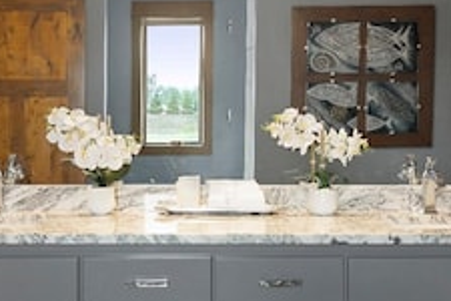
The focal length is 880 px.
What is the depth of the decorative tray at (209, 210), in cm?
284.6
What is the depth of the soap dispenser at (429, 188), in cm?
288.4
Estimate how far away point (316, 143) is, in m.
2.920
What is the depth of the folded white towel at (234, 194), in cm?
286.1
